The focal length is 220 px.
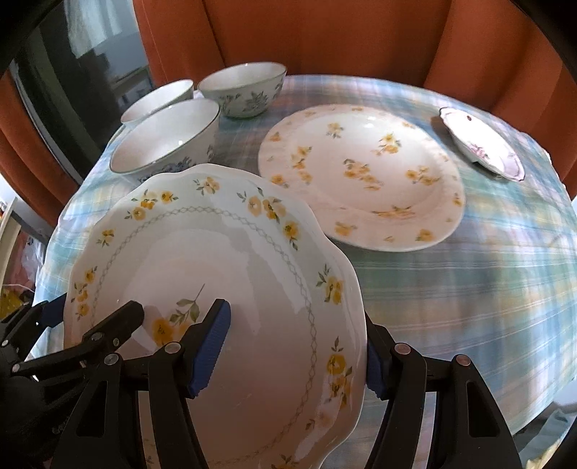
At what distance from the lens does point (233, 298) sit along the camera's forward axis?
0.13m

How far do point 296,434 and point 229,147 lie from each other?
286 mm

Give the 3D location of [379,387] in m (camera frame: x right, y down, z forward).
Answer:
(0.034, 0.051, 0.064)

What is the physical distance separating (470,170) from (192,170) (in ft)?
1.09

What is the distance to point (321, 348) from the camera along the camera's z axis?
96 millimetres

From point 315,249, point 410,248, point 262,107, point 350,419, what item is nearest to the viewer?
point 350,419

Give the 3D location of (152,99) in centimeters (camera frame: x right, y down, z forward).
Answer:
(-22.7, -24.9, 26.3)

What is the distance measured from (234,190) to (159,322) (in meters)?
0.10

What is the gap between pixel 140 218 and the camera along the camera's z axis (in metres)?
0.14

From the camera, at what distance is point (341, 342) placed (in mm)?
87

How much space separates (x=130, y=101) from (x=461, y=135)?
9.376 ft

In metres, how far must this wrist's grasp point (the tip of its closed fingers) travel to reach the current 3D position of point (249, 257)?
0.04

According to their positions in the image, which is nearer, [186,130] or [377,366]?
[377,366]

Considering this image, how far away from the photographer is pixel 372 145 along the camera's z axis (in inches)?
8.81

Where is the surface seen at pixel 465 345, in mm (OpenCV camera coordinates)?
(147, 81, 126)

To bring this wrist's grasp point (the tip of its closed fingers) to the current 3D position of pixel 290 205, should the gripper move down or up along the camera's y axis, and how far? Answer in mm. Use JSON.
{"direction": "up", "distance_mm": 58}

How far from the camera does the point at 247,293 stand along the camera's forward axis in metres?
0.13

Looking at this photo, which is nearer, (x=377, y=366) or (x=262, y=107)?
(x=377, y=366)

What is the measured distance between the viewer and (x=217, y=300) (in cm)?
11.3

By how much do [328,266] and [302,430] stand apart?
0.08m

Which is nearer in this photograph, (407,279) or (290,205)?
(290,205)

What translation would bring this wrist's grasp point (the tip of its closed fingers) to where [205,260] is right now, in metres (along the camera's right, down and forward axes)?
(-0.054, -0.028, 0.009)

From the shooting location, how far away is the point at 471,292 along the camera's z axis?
0.15m

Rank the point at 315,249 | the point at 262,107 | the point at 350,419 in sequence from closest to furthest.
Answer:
the point at 350,419
the point at 315,249
the point at 262,107

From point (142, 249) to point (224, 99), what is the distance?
0.656 ft

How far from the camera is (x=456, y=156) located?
0.751ft

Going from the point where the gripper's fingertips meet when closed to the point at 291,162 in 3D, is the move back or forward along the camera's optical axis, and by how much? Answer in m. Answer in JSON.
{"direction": "forward", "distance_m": 0.063}
